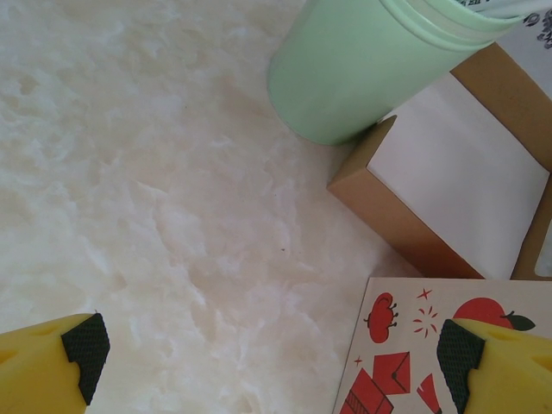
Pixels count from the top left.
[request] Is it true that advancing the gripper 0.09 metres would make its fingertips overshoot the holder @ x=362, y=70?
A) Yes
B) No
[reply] B)
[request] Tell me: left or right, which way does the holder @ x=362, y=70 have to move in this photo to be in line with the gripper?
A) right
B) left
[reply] B)
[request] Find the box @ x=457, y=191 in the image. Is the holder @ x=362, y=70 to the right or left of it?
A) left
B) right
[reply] A)
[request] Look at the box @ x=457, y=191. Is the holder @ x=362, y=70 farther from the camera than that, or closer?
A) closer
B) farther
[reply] A)
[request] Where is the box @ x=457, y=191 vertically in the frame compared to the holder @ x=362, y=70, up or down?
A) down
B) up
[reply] A)
